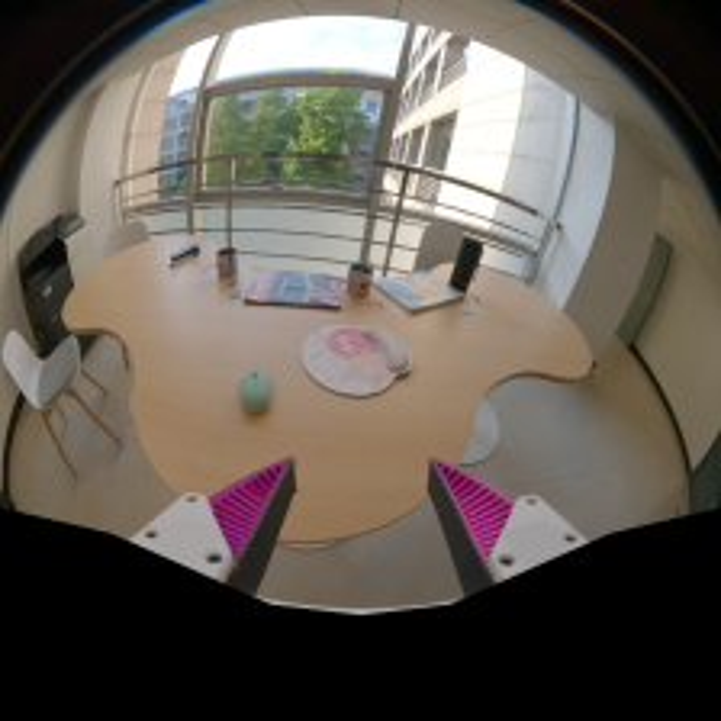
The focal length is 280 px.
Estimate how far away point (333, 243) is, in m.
2.09
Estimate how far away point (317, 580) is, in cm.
82.6
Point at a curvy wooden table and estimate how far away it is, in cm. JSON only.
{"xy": [194, 436], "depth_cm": 41.2}
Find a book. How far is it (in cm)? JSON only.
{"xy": [426, 284], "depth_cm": 96.3}
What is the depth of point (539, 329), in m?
0.91
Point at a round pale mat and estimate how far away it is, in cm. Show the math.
Location: (346, 358)
Opposite edges: (304, 362), (410, 362)
Size in the image = 410 − 304 = 106 px
Actual size ≈ 23.1 cm
Depth = focal length × actual size / size in the image = 280 × 23.1 / 106 = 61.0 cm
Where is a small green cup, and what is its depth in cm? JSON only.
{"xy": [259, 394], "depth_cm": 46.8}
